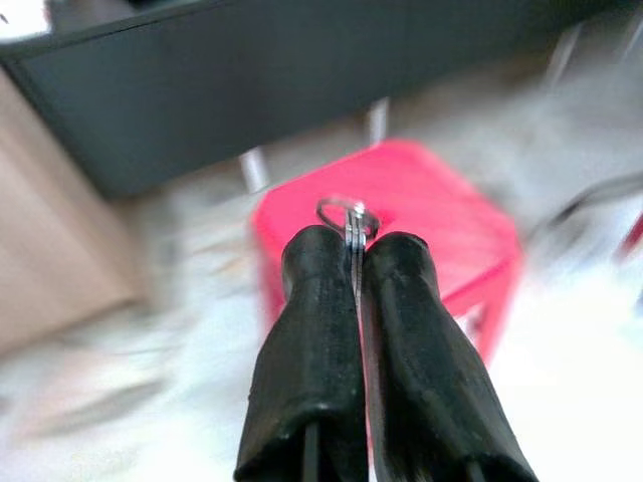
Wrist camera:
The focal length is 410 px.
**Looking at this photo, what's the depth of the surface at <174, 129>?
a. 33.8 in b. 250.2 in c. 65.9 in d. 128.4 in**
a

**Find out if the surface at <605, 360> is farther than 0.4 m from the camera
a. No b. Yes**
b

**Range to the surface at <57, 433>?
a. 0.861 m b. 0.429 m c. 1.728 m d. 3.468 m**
a

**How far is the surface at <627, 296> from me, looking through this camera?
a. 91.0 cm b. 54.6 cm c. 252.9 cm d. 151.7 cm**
a

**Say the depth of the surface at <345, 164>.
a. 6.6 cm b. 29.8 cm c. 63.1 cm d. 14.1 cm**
c

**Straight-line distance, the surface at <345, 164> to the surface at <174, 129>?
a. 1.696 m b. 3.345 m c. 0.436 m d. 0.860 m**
c

